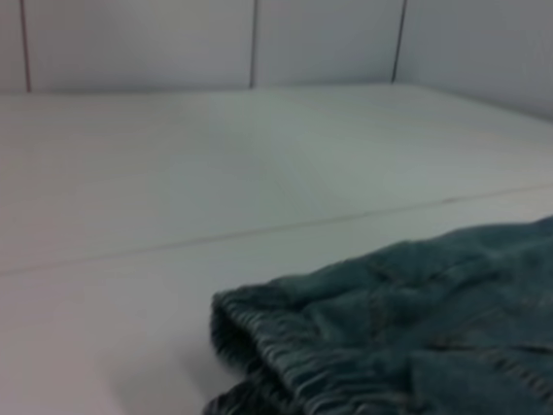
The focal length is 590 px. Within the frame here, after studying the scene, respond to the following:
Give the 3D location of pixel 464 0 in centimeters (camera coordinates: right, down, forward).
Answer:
(37.5, -41.6, 120.3)

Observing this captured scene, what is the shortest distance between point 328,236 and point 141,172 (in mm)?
234

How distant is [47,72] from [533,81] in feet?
2.806

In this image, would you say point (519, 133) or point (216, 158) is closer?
point (216, 158)

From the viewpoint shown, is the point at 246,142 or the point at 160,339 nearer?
the point at 160,339

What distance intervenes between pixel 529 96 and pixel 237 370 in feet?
3.219

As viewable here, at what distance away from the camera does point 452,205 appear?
24.33 inches

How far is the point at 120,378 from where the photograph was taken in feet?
1.055

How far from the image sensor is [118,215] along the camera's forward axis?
523 mm

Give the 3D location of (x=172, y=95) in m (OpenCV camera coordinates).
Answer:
(-0.179, -0.193, 1.018)

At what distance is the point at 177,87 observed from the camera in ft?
3.495

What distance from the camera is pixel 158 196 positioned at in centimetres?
57.3

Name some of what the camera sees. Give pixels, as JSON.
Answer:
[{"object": "waistband", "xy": [281, 358]}]

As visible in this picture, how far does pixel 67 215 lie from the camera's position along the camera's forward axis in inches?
20.25

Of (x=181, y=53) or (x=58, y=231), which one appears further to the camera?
(x=181, y=53)

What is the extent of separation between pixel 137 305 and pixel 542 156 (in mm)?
651

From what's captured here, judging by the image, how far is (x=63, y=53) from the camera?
0.946 meters

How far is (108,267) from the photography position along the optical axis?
435 mm
